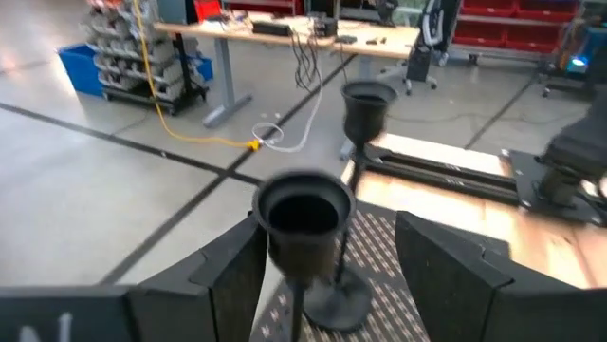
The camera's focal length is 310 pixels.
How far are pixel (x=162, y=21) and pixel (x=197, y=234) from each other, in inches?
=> approximately 65.9 inches
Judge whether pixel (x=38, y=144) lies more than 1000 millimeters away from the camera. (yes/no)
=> yes
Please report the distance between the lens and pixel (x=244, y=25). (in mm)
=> approximately 2160 millimeters
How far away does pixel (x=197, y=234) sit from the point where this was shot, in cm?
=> approximately 168.2 centimeters
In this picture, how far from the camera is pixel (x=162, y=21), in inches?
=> approximately 90.3 inches
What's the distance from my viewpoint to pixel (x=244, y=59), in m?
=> approximately 4.071 meters
